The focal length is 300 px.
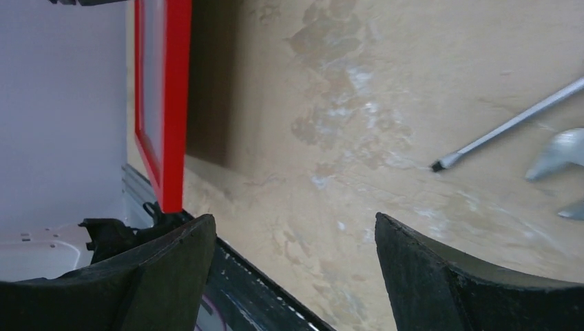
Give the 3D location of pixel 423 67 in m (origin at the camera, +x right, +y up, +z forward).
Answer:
(0.090, 0.073, 0.213)

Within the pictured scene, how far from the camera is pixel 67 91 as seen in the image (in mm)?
585

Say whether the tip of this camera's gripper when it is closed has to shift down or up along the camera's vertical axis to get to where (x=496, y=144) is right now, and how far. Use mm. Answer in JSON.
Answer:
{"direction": "up", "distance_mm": 42}

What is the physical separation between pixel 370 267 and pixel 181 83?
24.3 cm

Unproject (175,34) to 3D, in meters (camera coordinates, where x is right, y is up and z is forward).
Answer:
(-0.111, 0.124, 0.272)

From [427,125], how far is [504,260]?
10.1 centimetres

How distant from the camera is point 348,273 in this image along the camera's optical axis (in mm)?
278

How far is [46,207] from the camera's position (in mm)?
621

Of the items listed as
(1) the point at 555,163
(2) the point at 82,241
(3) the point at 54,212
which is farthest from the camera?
(3) the point at 54,212

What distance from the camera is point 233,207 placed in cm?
39.7

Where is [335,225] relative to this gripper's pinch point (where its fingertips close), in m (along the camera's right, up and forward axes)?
(0.037, -0.026, 0.135)

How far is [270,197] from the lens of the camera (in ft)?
1.12

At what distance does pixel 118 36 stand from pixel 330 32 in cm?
55.2

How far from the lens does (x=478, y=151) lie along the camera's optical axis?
19.5 centimetres

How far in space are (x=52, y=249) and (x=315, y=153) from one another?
34.5 centimetres

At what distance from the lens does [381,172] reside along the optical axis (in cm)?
24.4

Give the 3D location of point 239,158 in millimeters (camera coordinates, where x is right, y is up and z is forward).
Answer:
(-73, 14, 377)

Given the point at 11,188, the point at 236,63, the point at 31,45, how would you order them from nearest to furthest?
the point at 236,63 → the point at 31,45 → the point at 11,188

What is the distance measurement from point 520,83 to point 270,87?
0.731 ft

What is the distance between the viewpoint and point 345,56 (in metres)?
0.26

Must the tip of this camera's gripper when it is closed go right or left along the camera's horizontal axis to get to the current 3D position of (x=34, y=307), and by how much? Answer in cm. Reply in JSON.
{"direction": "left", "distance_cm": 3.9}

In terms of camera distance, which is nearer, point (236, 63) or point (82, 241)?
point (236, 63)

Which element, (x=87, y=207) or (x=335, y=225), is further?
(x=87, y=207)

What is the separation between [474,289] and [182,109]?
28.2 centimetres

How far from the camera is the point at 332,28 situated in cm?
26.1

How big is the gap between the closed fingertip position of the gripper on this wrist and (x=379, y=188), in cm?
12.1

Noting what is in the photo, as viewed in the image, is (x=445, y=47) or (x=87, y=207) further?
(x=87, y=207)
